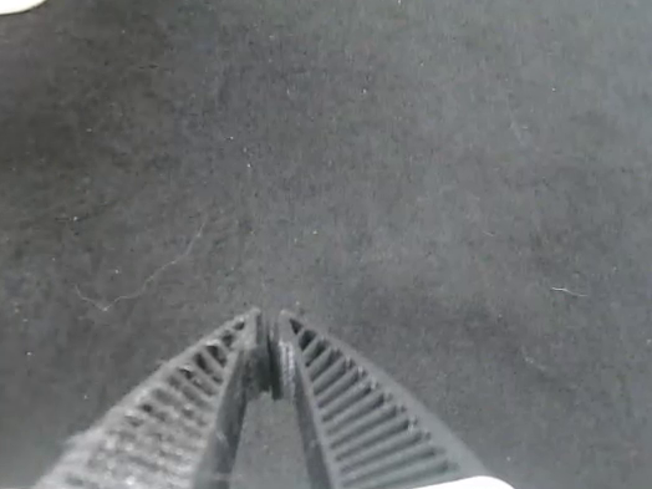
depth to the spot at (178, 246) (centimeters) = 17.6
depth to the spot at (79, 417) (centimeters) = 15.7
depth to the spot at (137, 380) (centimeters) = 16.1
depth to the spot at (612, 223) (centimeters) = 19.5
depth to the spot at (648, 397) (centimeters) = 17.6
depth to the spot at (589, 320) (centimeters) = 18.3
